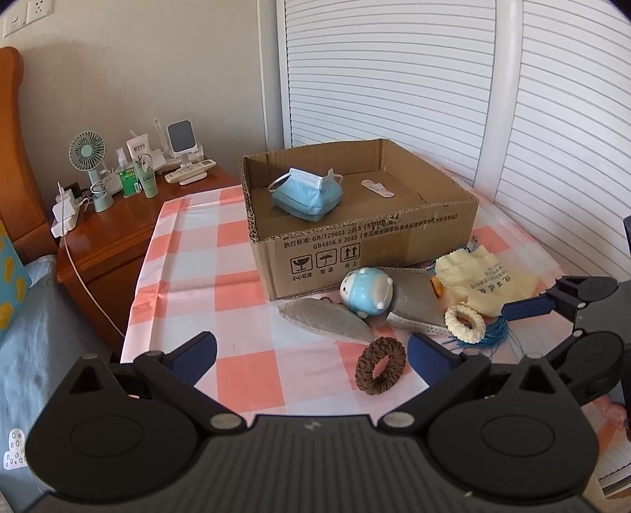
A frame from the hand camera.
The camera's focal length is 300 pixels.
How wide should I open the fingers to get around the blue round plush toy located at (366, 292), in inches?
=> It's about 1.9 in across.
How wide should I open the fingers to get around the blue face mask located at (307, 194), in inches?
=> It's about 2.4 in across.
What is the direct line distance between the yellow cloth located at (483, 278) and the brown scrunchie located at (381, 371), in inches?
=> approx 6.1 in
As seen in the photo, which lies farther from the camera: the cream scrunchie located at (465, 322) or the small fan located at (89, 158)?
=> The small fan is deeper.
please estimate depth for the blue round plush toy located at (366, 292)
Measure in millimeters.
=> About 248 mm.
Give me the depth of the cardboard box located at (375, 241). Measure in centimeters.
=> Its depth is about 27.6 cm.
